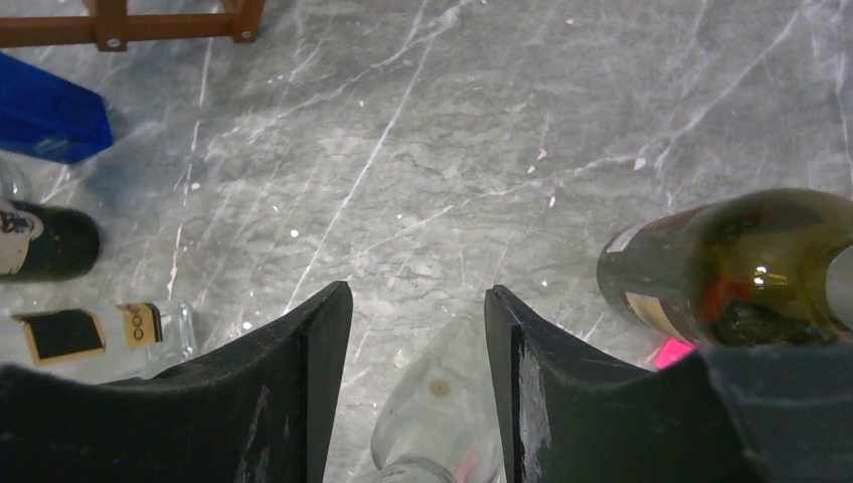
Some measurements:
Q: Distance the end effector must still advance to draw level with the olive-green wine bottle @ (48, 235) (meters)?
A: The olive-green wine bottle @ (48, 235) is 0.161 m ahead.
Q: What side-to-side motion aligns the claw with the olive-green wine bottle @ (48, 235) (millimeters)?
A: Roughly 330 mm to the left.
